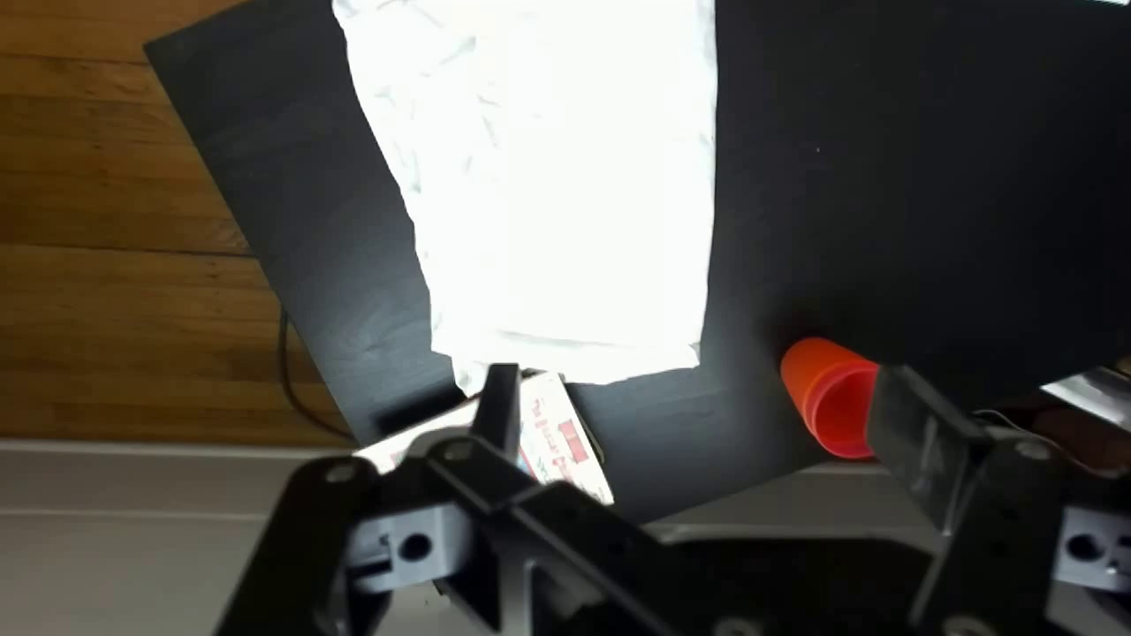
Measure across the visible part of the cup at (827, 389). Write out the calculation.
Physical size ≈ 9.3 cm
Edge pixels: (823, 448), (831, 341)
Apparent size = √((831 - 823)² + (448 - 341)²) = 107 px
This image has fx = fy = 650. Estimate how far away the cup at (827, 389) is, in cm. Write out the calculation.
Distance = focal length × physical size / apparent size = 650 × 9.3 / 107 = 56.5 cm
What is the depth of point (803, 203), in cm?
55.1
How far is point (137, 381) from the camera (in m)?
1.10
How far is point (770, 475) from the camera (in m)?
0.65
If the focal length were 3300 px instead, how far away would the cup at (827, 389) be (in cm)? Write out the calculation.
Distance = focal length × physical size / apparent size = 3300 × 9.3 / 107 = 286.8 cm
